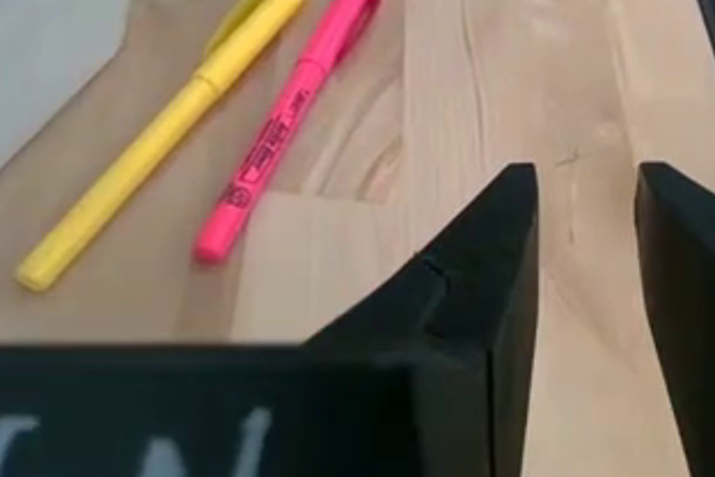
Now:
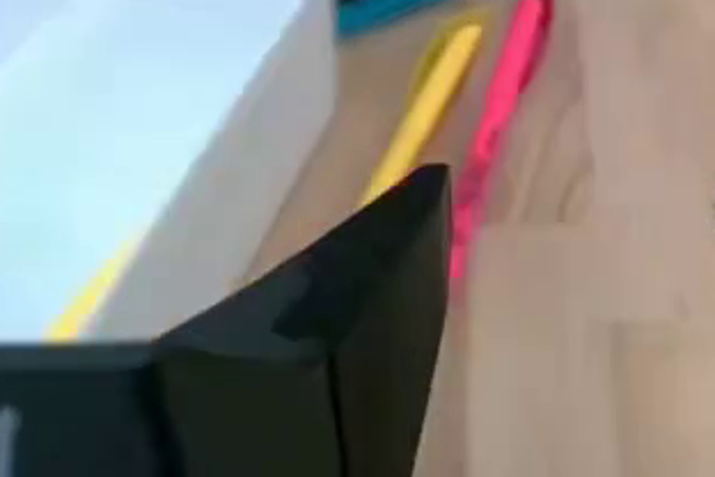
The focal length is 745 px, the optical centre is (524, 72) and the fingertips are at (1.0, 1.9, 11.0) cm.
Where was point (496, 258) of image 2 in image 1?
[283, 227]
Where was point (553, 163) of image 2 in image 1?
[360, 140]
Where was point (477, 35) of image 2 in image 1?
[298, 1]
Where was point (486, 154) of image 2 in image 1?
[290, 118]
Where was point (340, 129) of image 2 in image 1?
[122, 69]
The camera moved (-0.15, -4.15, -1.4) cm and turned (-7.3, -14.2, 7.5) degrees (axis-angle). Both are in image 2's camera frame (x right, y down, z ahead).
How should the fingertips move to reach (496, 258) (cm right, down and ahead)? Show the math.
Match in image 1: (283, 227)
Lens distortion: small
Corrected for the turn = (283, 227) rotated by (7.3, 14.2, -7.5) degrees = (492, 142)
Disparity in y = 142 - 258 = -116 px
Pixels from centre = 142 - 72 = 70 px
Depth = (focal length × move down - pixels from centre × move ahead) / disparity = (745 × (-4.15) - 70 × (-1.4)) / (-116) = (-3091.75 - (-98)) / (-116) = -2993.75 / (-116) = 25.8 cm
Right of the camera = (x - centre x) × depth / focal length = (496 - 524) × 25.8 / 745 = -1.0 cm
Down from the camera = (y - centre y) × depth / focal length = (258 - 72) × 25.8 / 745 = 6.4 cm
From the fingertips = (right, down, depth) - fingertips = (-1.0, 6.4, 25.8) - (1.0, 1.9, 11.0) = (-2.0, 4.5, 14.8) cm
Between the fingers? no
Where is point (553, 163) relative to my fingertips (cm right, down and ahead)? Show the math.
Match in image 1: (360, 140)
Lens distortion: small
Corrected for the turn = (360, 140) rotated by (7.3, 14.2, -7.5) degrees = (551, 53)
Disparity in y = 53 - 163 = -110 px
Pixels from centre = 53 - 72 = -19 px
Depth = (focal length × move down - pixels from centre × move ahead) / disparity = (745 × (-4.15) - (-19) × (-1.4)) / (-110) = (-3091.75 - 26.6) / (-110) = -3118.35 / (-110) = 28.3 cm
Right of the camera = (x - centre x) × depth / focal length = (553 - 524) × 28.3 / 745 = 1.1 cm
Down from the camera = (y - centre y) × depth / focal length = (163 - 72) × 28.3 / 745 = 3.5 cm
From the fingertips = (right, down, depth) - fingertips = (1.1, 3.5, 28.3) - (1.0, 1.9, 11.0) = (0.1, 1.6, 17.3) cm
Between the fingers? no
